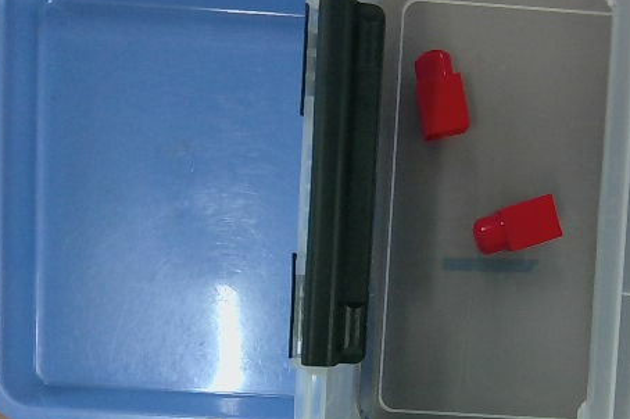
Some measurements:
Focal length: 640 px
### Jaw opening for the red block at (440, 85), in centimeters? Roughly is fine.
3cm

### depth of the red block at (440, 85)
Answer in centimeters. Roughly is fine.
44cm

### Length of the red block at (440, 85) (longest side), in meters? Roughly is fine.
0.06m

